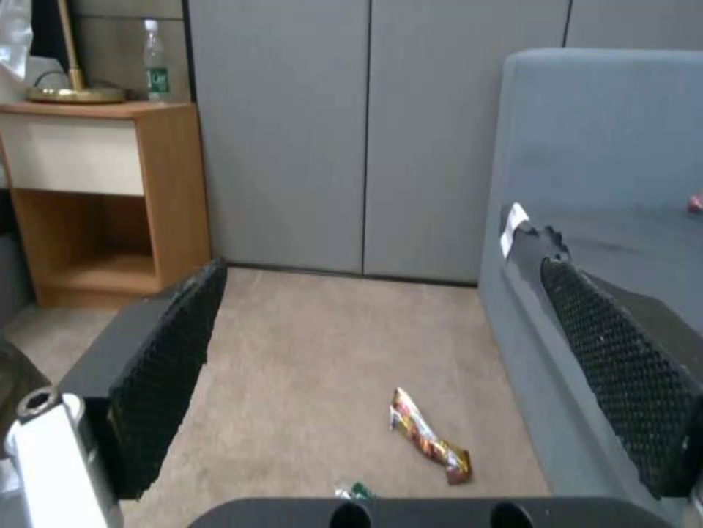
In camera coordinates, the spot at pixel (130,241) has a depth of 134.2cm.
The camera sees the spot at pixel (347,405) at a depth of 77.4cm.
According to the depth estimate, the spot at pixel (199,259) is 124.8cm from the camera.
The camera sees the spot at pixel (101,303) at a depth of 108.1cm.
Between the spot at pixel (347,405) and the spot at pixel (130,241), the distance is 103.9cm.
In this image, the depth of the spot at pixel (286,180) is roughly 123.4cm.
